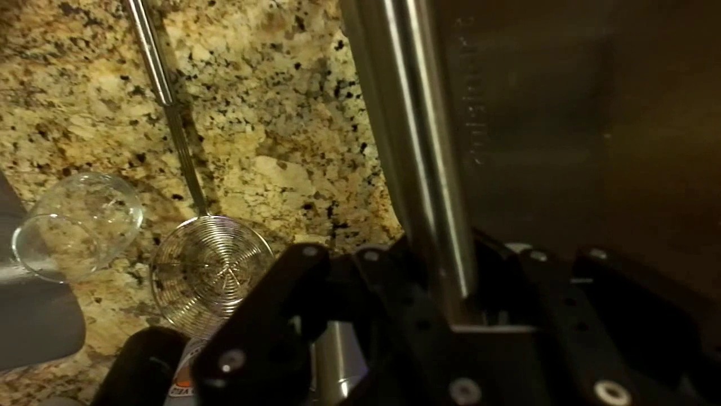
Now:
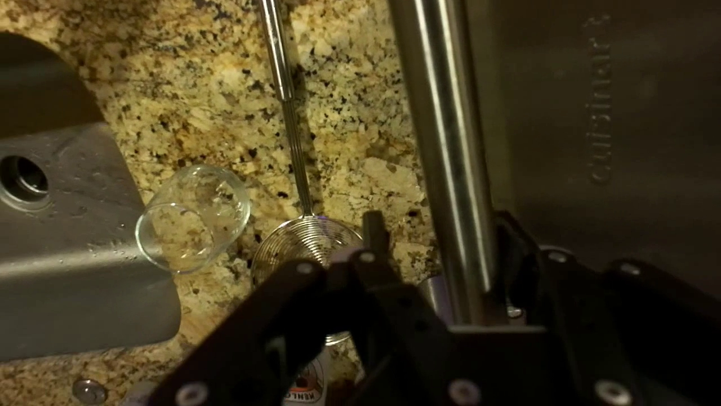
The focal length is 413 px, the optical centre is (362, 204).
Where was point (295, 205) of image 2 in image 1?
[191, 206]
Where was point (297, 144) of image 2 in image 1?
[184, 146]
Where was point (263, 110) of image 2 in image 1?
[147, 115]
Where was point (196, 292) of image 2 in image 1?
[98, 301]
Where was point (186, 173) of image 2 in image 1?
[71, 182]
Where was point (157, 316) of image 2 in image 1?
[59, 329]
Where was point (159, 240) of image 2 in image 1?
[50, 252]
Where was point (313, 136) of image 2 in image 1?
[201, 138]
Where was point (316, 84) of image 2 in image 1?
[198, 88]
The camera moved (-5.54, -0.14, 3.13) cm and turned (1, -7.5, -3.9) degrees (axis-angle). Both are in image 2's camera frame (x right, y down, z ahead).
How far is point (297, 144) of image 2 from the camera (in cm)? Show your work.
Same point in image 1: (184, 146)
Lens distortion: small
Without the rotation = (184, 146) rotated by (-1, 7.5, 3.9) degrees = (249, 146)
Shift in x = 249 − 297 = -48 px
Pixels from centre = 249 − 362 = -113 px
Depth = (focal length × move right − pixels from centre × move ahead) / shift = (413 × (-5.54) − (-113) × 3.13) / (-48) = (-2288.02 − (-353.69)) / (-48) = -1934.33 / (-48) = 40.3 cm
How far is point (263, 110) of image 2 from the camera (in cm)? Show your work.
Same point in image 1: (147, 115)
Lens distortion: small
Without the rotation = (147, 115) rotated by (-1, 7.5, 3.9) degrees = (218, 115)
Shift in x = 218 − 263 = -45 px
Pixels from centre = 218 − 362 = -144 px
Depth = (focal length × move right − pixels from centre × move ahead) / shift = (413 × (-5.54) − (-144) × 3.13) / (-45) = (-2288.02 − (-450.72)) / (-45) = -1837.3 / (-45) = 40.8 cm
